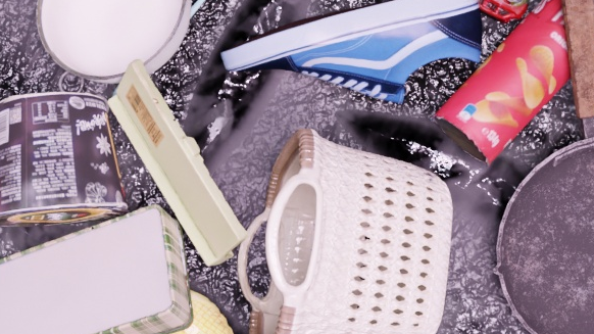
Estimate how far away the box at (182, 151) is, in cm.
86.2
